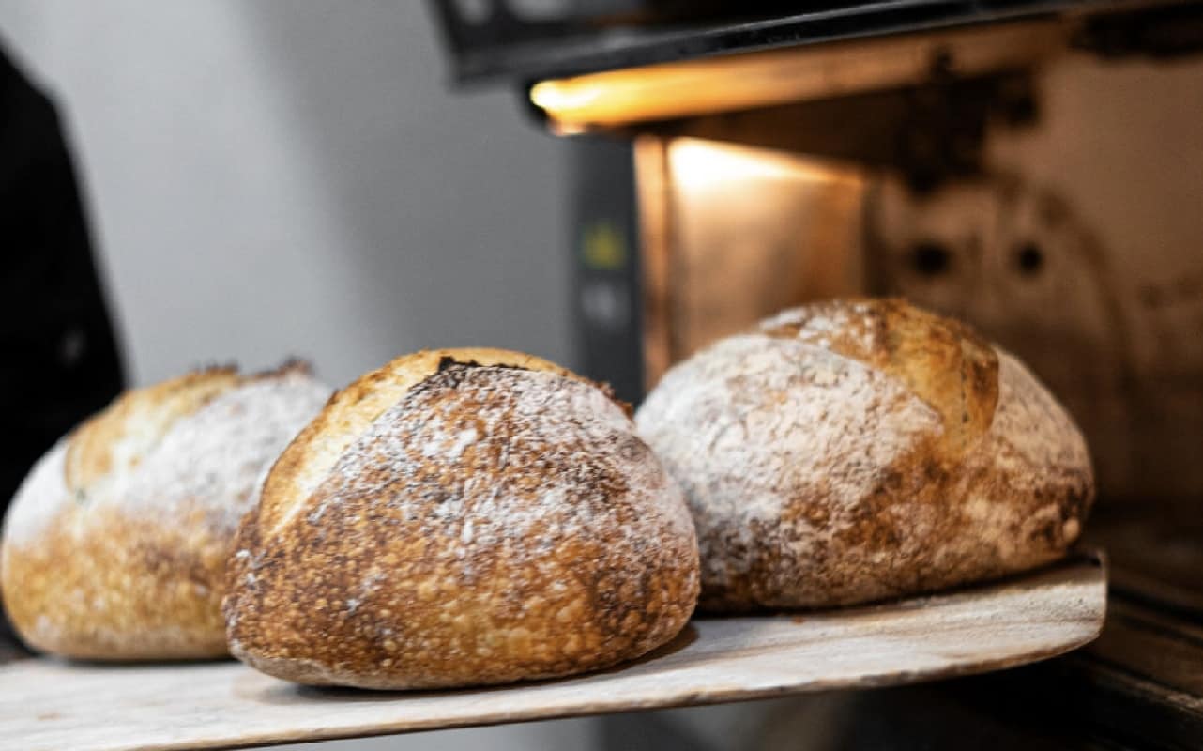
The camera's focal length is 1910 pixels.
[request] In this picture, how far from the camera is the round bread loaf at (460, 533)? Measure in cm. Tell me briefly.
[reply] Approximately 78.5cm.
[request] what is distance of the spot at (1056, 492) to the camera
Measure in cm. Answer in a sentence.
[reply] I'd estimate 91.4cm.
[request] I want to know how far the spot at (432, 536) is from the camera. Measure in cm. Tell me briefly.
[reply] Depth: 78.4cm.
